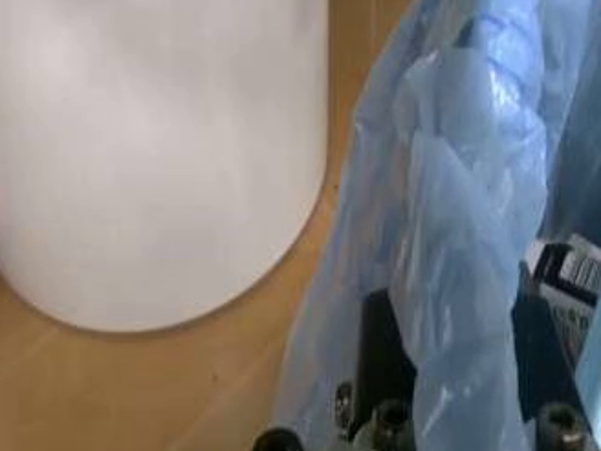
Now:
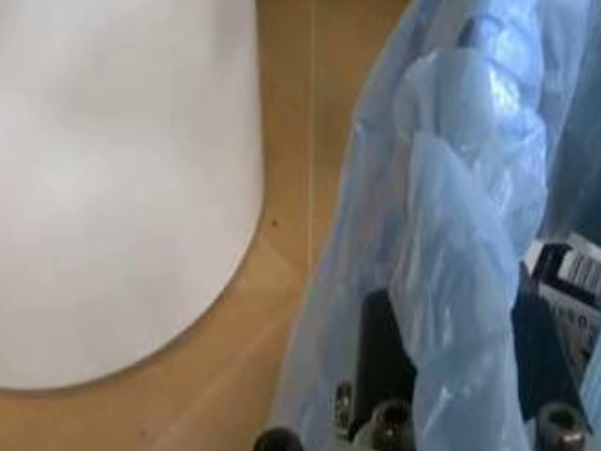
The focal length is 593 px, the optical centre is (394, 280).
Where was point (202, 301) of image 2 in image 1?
[269, 259]
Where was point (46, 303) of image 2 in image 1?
[132, 251]
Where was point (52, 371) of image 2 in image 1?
[132, 316]
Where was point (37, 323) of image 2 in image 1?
[123, 270]
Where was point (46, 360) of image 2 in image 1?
[128, 305]
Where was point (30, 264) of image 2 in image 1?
[121, 214]
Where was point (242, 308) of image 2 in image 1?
[305, 268]
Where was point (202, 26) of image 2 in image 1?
out of view
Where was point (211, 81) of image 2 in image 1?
[289, 48]
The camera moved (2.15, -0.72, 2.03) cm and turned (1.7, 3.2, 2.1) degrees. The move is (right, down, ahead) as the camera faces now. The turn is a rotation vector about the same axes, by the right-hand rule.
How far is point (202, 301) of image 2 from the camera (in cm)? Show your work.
Same point in image 1: (269, 259)
Lens distortion: small
Without the rotation = (269, 259) rotated by (-1.7, -3.2, -2.1) degrees = (234, 282)
Parallax in x = 234 − 202 = 32 px
Pixels from centre = 234 − 394 = -160 px
Depth = (focal length × move right − pixels from centre × move ahead) / parallax = (593 × 2.15 − (-160) × 2.03) / 32 = (1274.95 − (-324.8)) / 32 = 1599.75 / 32 = 50.0 cm
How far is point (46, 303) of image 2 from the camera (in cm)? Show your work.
Same point in image 1: (132, 251)
Lens distortion: small, but non-square pixels can throw off triangulation
Depth by eye ≈ 40.9 cm
